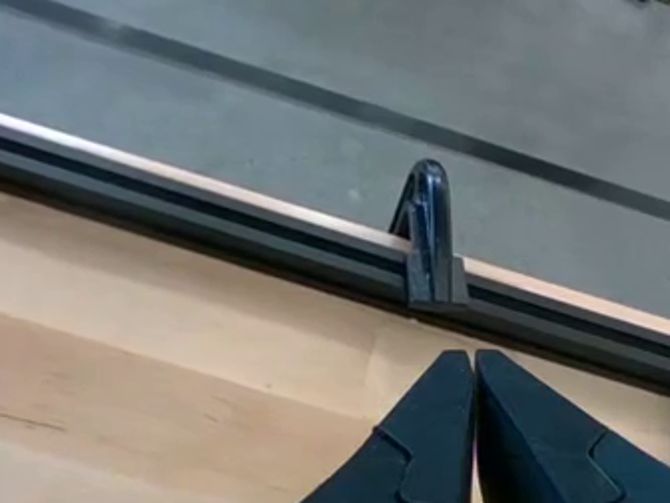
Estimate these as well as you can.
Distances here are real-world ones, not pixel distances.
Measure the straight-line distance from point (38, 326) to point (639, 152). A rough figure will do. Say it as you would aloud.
Six feet.
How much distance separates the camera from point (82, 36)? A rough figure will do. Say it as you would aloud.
Six feet.
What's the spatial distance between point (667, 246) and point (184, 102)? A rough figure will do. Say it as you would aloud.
Four feet.
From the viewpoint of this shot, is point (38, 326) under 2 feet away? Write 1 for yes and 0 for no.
1
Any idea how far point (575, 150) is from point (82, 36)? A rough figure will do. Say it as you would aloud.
Four feet.
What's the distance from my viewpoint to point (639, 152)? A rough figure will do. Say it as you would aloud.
Six feet.
